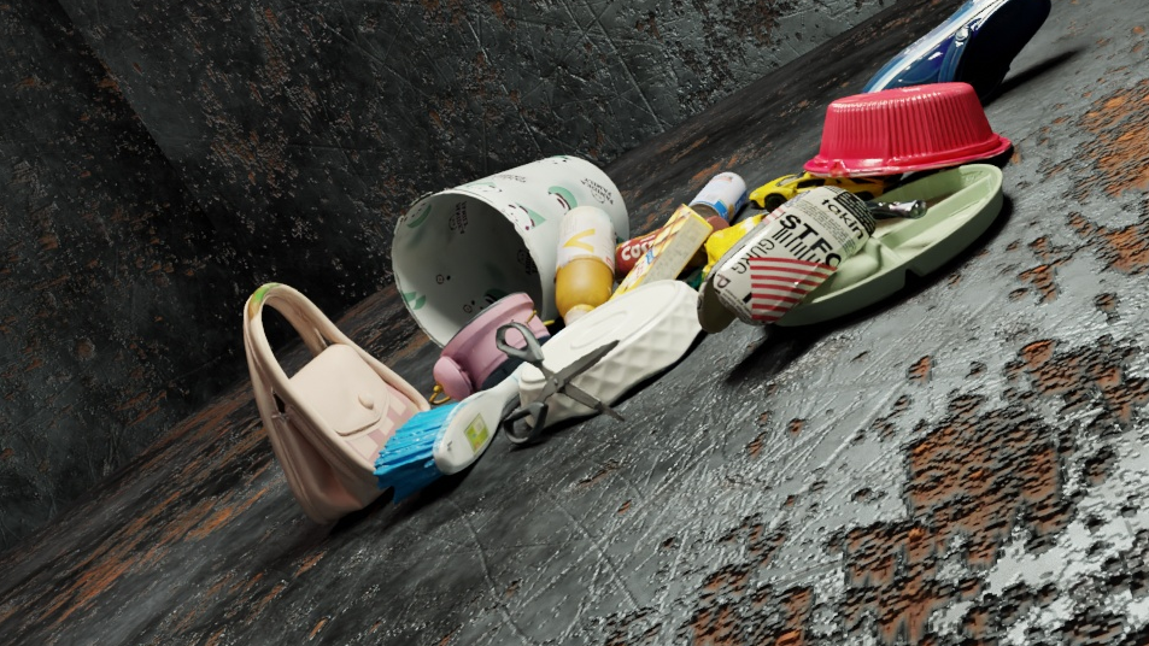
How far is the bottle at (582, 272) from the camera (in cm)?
127.6
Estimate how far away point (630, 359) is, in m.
1.018
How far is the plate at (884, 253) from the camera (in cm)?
90.9
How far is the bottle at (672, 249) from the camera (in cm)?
129.1
